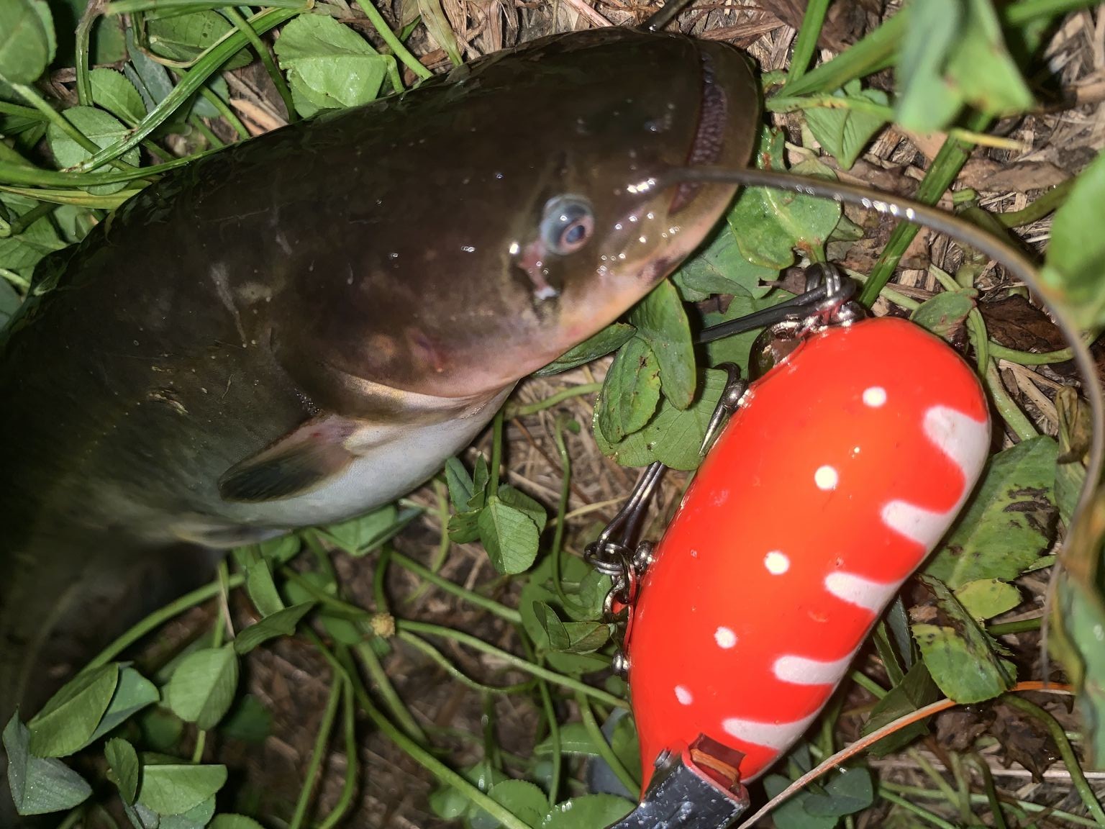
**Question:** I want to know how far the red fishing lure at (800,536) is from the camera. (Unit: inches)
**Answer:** About 7 inches from the camera.

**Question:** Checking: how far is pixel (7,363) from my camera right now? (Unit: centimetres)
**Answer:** 22 centimetres, roughly.

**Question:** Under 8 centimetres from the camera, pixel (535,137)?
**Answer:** No

